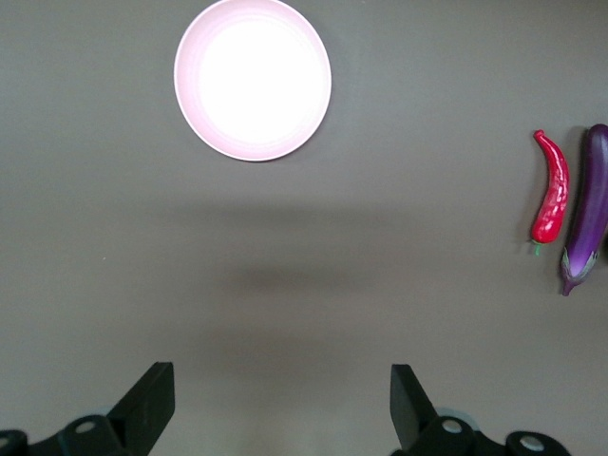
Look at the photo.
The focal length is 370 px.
Compute the lateral displacement of the pink plate at (252, 78) from the center of the fingertips.
A: left 62 millimeters
B: right 62 millimeters

A

What is the depth gap between the gripper fingertips and the pink plate at (252, 78), along the approach direction only?
A: 674 millimeters
B: 339 millimeters

B

